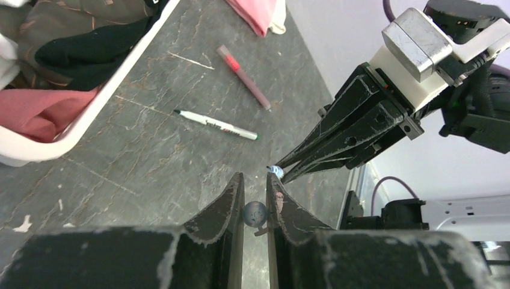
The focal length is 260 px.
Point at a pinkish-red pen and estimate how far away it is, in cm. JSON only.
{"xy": [224, 52], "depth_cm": 36.0}
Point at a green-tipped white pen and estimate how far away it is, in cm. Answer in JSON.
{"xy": [204, 120], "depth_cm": 30.3}
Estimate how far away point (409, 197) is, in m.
0.797
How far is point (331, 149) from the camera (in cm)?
24.2
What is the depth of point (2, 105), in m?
0.117
